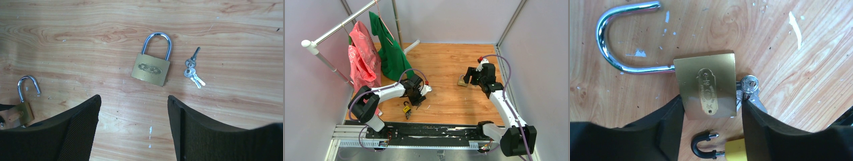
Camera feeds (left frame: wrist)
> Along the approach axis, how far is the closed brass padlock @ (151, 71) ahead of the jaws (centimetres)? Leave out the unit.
10.9
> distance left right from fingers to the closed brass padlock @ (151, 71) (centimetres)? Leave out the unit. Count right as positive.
+2.6
